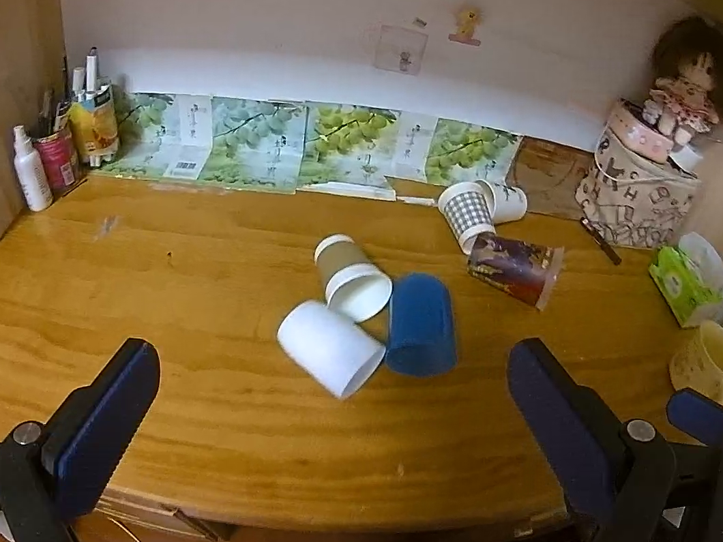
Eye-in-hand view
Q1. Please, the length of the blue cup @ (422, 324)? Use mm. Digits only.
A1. 106

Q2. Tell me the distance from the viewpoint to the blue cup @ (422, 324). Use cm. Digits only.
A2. 37.5

